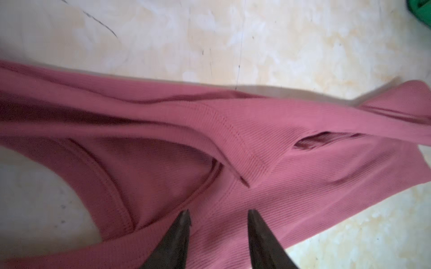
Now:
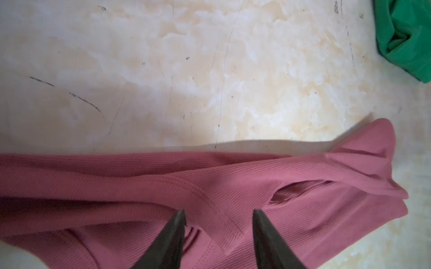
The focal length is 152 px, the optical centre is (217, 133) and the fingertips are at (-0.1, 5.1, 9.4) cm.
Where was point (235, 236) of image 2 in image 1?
[261, 171]
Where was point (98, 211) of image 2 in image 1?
[119, 128]
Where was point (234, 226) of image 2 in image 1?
[259, 161]
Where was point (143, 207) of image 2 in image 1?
[166, 128]
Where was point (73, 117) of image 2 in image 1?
[89, 38]
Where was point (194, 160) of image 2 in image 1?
[216, 95]
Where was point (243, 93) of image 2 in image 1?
[265, 35]
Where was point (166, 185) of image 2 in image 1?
[189, 110]
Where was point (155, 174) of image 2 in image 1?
[178, 100]
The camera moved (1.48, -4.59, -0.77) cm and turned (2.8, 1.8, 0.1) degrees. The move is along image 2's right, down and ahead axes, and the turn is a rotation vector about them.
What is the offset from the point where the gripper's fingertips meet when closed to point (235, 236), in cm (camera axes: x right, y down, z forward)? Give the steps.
In image 1: (261, 171)
Lens distortion: small
Without the rotation = (261, 171) rotated by (-2.8, -1.8, -0.1) degrees = (256, 179)
Disparity in y = 179 - 236 = -57 px
Pixels from centre = 179 - 133 = 46 px
Depth = (focal length * move down - pixels from centre * move ahead) / disparity = (152 * (-4.59) - 46 * (-0.77)) / (-57) = (-697.68 - (-35.42)) / (-57) = -662.26 / (-57) = 11.6 cm
Right of the camera ~ 1.4 cm
Down from the camera ~ 7.4 cm
Offset = (right, down, depth) - fingertips = (1.4, 7.4, 11.6) - (-0.1, 5.1, 9.4) = (1.5, 2.3, 2.2) cm
Between the fingers? no
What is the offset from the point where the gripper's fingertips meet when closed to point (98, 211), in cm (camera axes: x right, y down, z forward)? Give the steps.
In image 1: (119, 128)
Lens distortion: small
Without the rotation = (119, 128) rotated by (-2.8, -1.8, -0.1) degrees = (112, 136)
Disparity in y = 136 - 211 = -75 px
Pixels from centre = 136 - 133 = 3 px
Depth = (focal length * move down - pixels from centre * move ahead) / disparity = (152 * (-4.59) - 3 * (-0.77)) / (-75) = (-697.68 - (-2.31)) / (-75) = -695.37 / (-75) = 9.3 cm
Right of the camera ~ -7.4 cm
Down from the camera ~ 4.5 cm
Offset = (right, down, depth) - fingertips = (-7.4, 4.5, 9.3) - (-0.1, 5.1, 9.4) = (-7.3, -0.6, -0.1) cm
Between the fingers? no
